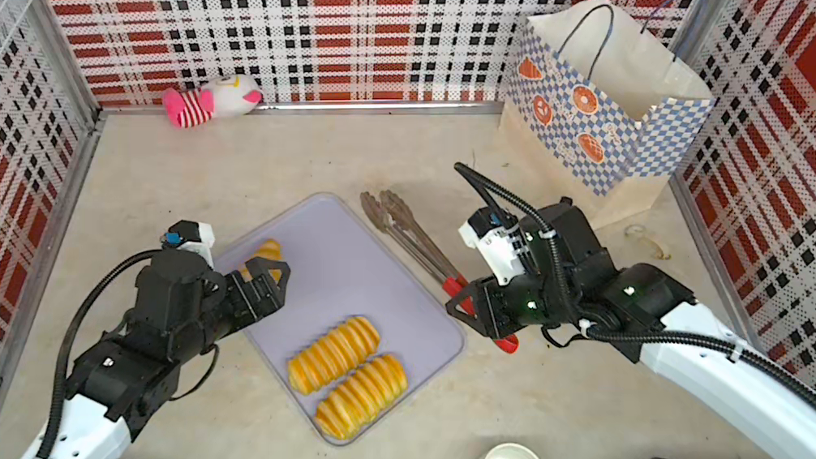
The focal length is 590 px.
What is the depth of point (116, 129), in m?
1.223
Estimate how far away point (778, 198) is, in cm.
91.8
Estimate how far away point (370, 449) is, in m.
0.816
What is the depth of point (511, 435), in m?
0.829
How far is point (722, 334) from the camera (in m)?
0.507
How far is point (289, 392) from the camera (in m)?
0.856
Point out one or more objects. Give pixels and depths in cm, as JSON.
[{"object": "blue checkered paper bag", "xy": [600, 96], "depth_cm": 88.0}, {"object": "pink white plush toy", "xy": [185, 108], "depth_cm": 115.1}]
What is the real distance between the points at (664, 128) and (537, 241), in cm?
43.9
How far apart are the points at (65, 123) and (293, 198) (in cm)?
49.9
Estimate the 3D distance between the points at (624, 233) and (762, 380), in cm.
58.9
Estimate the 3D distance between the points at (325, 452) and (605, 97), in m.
0.643
